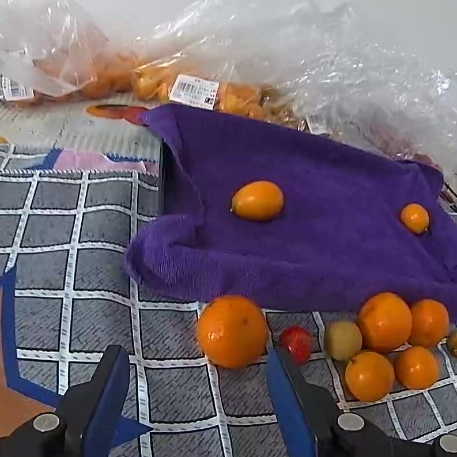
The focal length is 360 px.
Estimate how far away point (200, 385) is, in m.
0.18
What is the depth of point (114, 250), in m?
0.23
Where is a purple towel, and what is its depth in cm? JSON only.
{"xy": [336, 245], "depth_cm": 29.2}
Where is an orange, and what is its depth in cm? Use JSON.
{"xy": [231, 323], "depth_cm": 18.5}
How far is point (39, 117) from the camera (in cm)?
32.7
